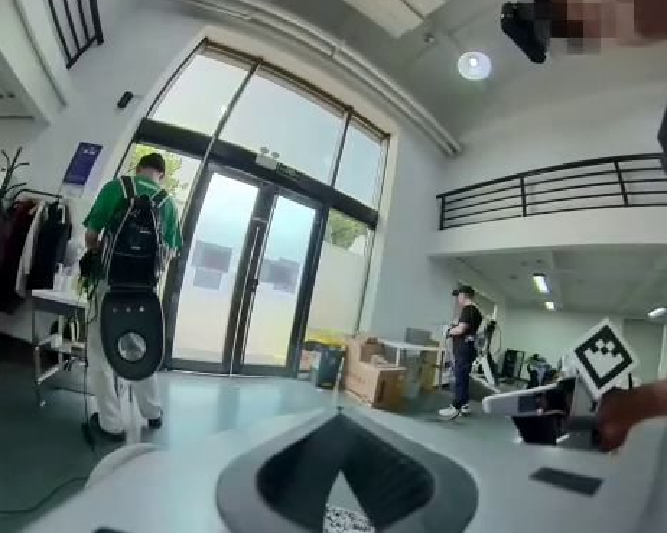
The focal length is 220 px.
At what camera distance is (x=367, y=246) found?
329.9 centimetres

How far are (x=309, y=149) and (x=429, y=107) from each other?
289.6 cm

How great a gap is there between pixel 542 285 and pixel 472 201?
219.4 cm

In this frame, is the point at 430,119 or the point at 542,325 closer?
the point at 430,119

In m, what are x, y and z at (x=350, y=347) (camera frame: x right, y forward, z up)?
(0.203, 2.562, -0.994)

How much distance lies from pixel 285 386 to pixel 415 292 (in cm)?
244.1

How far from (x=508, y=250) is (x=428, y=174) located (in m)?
1.99

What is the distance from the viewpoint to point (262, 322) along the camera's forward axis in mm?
2408

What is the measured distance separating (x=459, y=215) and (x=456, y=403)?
298.9 centimetres

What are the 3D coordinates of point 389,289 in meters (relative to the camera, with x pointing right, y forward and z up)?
(0.815, 3.135, -0.329)

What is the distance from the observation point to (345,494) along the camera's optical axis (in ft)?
2.64

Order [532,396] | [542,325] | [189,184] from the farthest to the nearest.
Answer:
[542,325] → [189,184] → [532,396]

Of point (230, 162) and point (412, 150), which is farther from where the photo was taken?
point (412, 150)

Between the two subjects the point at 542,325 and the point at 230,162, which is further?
the point at 542,325

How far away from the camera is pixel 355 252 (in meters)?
3.19

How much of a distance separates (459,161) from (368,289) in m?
3.09

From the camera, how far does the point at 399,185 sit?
11.074ft

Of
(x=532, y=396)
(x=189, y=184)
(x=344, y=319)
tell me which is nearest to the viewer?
(x=532, y=396)

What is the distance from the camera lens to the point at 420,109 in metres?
3.19

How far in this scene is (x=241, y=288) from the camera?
2.33 m

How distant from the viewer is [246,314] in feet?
7.60

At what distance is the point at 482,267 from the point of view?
414.2cm

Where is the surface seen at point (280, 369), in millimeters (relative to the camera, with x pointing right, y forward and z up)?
(-653, 2433, -1233)
